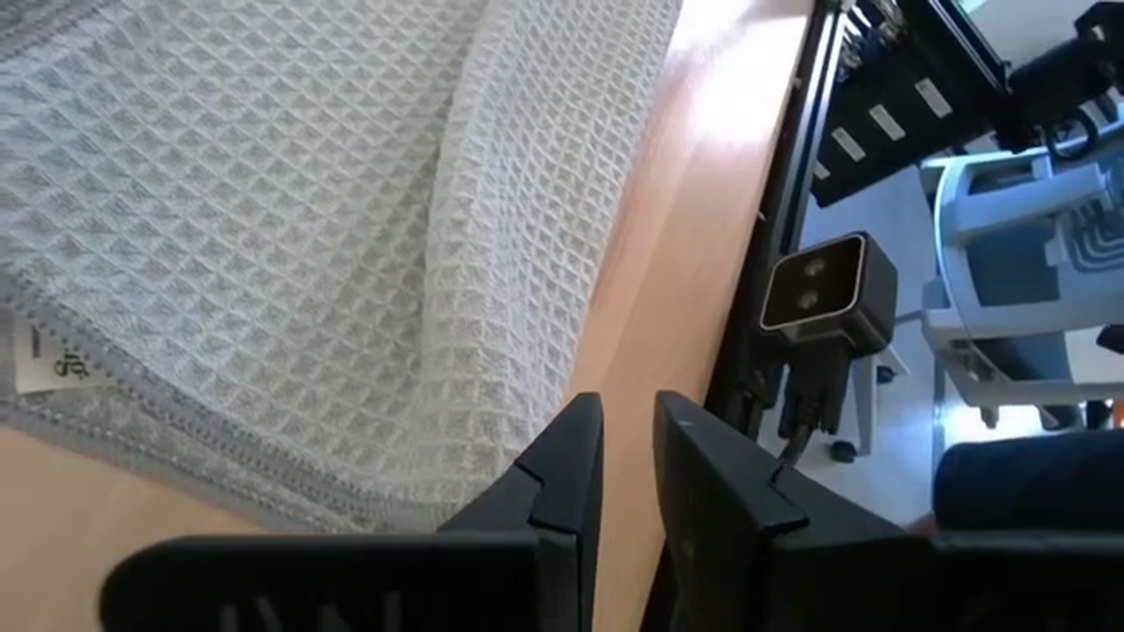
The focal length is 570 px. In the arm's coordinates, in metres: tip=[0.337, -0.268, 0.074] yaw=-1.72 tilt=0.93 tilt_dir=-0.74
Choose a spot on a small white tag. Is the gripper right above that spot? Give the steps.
Small white tag: pixel (50, 359)
Going straight down, the gripper lands at: (475, 457)
Error right in the image ~ -0.094 m
Error up in the image ~ 0.015 m
Image right, in the arm's axes = (cos(yaw), sin(yaw)) = (cos(-1.72), sin(-1.72)) = (-0.149, -0.989)
Image up, in the arm's axes = (-sin(yaw), cos(yaw)) = (0.989, -0.149)
Move = error right * image right + error up * image up = -0.094 * (-0.149, -0.989) + 0.015 * (0.989, -0.149) = (0.029, 0.091) m
Target = tip + move = (0.337, -0.268) + (0.029, 0.091) = (0.366, -0.177) m
Length of the move = sqrt(0.029**2 + 0.091**2) = 0.096 m
Lined up (within 0.02 m)? 0.096 >= 0.02, so no
